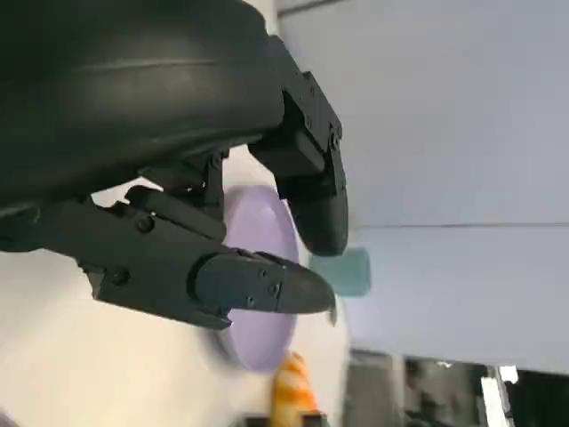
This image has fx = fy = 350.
how far away is point (56, 333) from point (382, 48)
(A) 303 millimetres (B) 875 millimetres (C) 179 millimetres (D) 515 millimetres
=> (D) 515 millimetres
Say the depth of point (527, 84).
(A) 464 millimetres (B) 114 millimetres (C) 290 millimetres (D) 182 millimetres
=> (A) 464 millimetres
What distance is point (382, 48) from the camera at?
(A) 2104 millimetres (B) 1033 millimetres (C) 507 millimetres
=> (C) 507 millimetres
